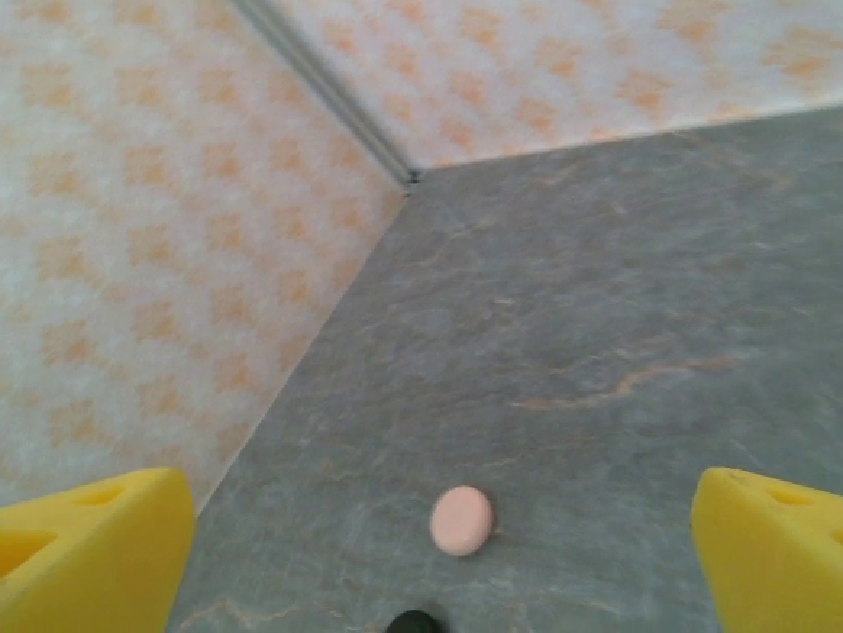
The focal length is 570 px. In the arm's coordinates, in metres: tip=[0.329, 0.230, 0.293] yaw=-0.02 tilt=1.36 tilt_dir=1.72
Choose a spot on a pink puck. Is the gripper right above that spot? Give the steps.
Pink puck: at (461, 516)
Where the gripper would land: below the picture
Offset right in the picture: about -0.175 m
Offset up in the picture: about 0.149 m
Picture right, in the arm's axes = (cos(yaw), sin(yaw)) = (cos(-0.02), sin(-0.02)) = (1.000, -0.020)
Picture up, in the arm's axes = (-sin(yaw), cos(yaw)) = (0.020, 1.000)
Move = offset right * picture right + offset up * picture up = -0.175 * (1.000, -0.020) + 0.149 * (0.020, 1.000) = (-0.172, 0.152) m
Goal = tip + move = (0.329, 0.230) + (-0.172, 0.152) = (0.157, 0.382) m
Length of the move = sqrt((-0.172)^2 + 0.152^2) = 0.230 m
Lined up (within 0.02 m)? 0.230 >= 0.02, so no
